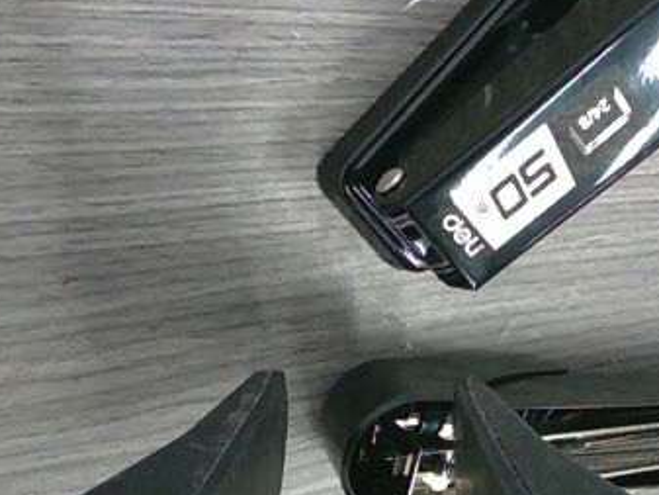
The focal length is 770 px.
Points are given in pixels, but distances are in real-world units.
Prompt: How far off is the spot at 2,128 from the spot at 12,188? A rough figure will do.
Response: About 1 cm apart.

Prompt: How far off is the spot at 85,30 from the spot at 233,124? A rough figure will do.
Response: About 3 cm apart.

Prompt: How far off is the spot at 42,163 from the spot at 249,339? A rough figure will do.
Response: About 5 cm apart.

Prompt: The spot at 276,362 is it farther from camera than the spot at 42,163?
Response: yep

